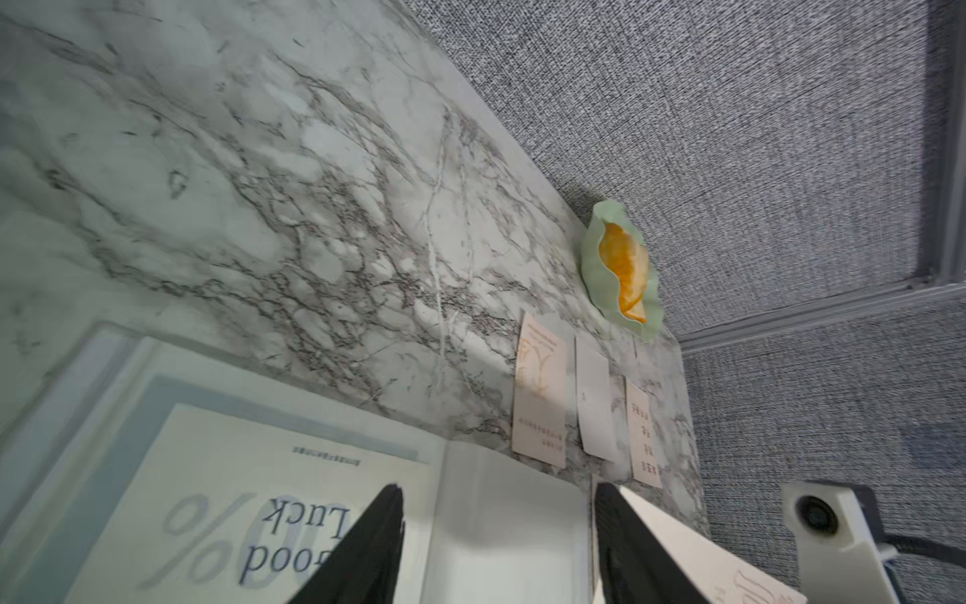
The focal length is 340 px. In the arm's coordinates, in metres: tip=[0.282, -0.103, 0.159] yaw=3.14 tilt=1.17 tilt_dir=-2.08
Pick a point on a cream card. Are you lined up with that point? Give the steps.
Cream card: at (541, 351)
Spot straight below the gripper: (300, 495)
Gap right in the picture: about 0.236 m
Gap up in the picture: about 0.136 m
Picture right, in the arm's axes = (cos(yaw), sin(yaw)) = (cos(3.14), sin(3.14)) = (-1.000, 0.002)
Picture up, in the arm's axes = (-sin(yaw), cos(yaw)) = (-0.002, -1.000)
Move = gap right * picture right + gap up * picture up = 0.236 * (-1.000, 0.002) + 0.136 * (-0.002, -1.000) = (-0.236, -0.136) m
New position = tip + move = (0.282, -0.103) + (-0.236, -0.136) = (0.046, -0.239) m
Length of the move = sqrt((-0.236)^2 + (-0.136)^2) = 0.272 m
Lined up (within 0.02 m)? 0.272 >= 0.02, so no
